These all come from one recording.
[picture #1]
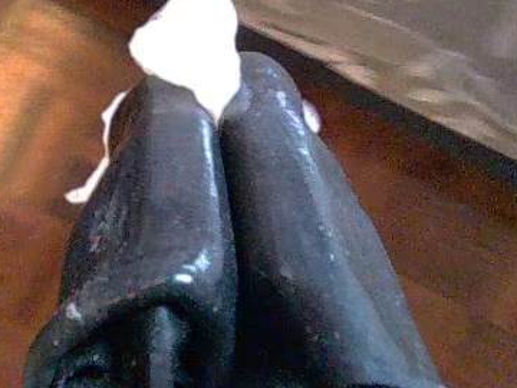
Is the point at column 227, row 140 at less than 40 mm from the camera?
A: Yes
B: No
B
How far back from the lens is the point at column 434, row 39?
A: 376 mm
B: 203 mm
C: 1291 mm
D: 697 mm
A
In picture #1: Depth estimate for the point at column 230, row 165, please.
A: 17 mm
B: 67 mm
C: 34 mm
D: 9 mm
B
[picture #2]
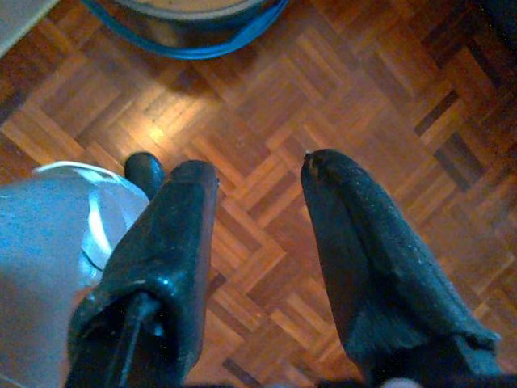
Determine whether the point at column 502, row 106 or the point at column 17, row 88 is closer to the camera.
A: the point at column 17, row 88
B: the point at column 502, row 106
A
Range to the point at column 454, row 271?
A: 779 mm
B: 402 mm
A
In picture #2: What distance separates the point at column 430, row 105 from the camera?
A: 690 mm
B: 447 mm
A
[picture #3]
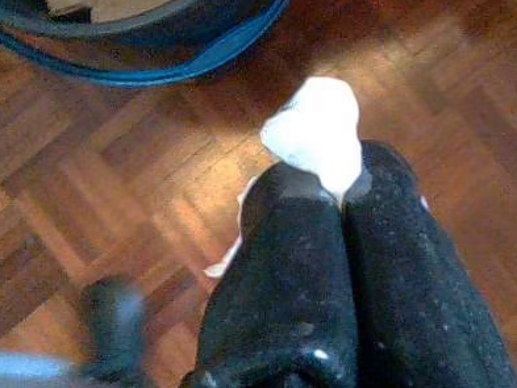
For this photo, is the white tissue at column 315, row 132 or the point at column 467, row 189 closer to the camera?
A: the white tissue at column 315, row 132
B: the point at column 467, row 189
A
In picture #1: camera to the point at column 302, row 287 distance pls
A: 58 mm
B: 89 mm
A
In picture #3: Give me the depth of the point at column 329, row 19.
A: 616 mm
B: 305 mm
A
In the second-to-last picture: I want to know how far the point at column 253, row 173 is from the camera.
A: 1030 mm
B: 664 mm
B
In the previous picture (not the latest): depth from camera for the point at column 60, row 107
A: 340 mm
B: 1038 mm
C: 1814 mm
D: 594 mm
D
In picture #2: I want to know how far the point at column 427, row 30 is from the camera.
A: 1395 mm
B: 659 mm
B
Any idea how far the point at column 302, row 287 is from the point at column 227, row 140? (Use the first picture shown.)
21 mm.
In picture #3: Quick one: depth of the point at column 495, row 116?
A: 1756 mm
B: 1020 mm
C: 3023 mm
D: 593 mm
D
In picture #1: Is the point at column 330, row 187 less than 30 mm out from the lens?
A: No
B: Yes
A
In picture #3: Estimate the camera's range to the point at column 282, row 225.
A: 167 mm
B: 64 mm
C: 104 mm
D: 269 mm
B
